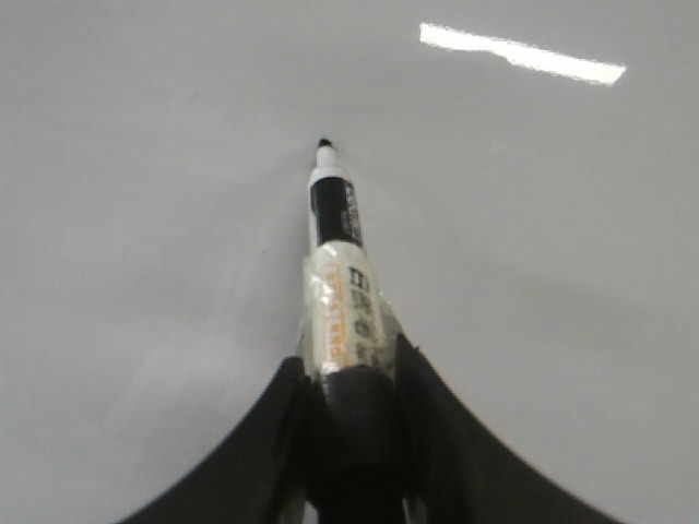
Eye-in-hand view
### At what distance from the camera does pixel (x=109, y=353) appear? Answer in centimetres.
21.4

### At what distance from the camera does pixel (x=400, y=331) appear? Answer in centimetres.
12.7

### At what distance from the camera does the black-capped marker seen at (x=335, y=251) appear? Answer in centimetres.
13.6

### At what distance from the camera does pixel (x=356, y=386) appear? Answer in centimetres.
10.0

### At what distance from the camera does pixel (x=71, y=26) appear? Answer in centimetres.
19.5

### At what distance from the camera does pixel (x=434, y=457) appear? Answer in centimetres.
7.5

